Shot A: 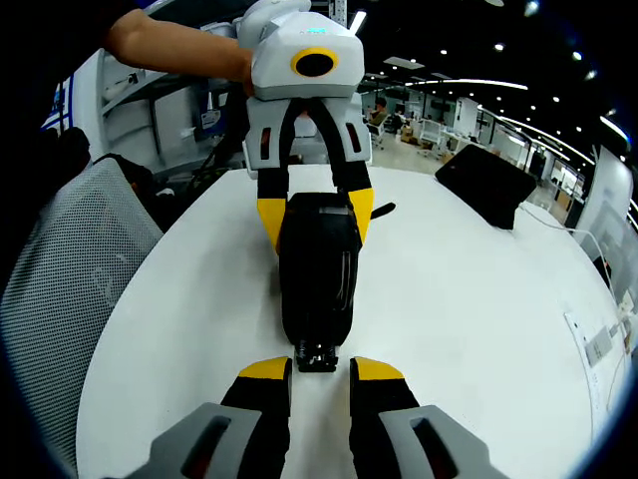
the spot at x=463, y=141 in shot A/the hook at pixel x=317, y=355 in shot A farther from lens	the spot at x=463, y=141 in shot A
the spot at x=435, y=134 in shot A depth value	147 inches
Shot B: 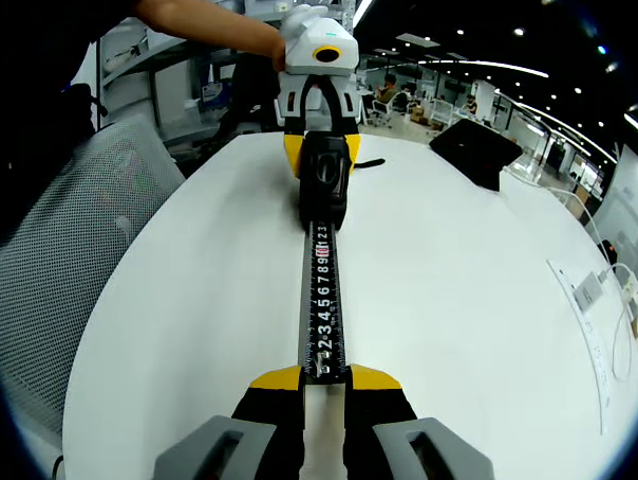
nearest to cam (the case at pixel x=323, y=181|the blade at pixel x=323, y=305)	the blade
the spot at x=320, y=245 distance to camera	7 inches
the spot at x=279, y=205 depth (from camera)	10 inches
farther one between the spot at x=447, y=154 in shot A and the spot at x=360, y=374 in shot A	the spot at x=447, y=154 in shot A
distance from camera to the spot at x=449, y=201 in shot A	14 inches
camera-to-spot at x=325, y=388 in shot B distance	4 inches
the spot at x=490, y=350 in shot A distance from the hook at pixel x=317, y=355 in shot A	6 inches
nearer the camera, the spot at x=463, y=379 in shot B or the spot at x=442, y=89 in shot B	the spot at x=463, y=379 in shot B
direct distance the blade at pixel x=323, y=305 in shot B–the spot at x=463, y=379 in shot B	5 inches
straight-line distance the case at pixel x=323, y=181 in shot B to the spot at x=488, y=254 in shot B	8 inches
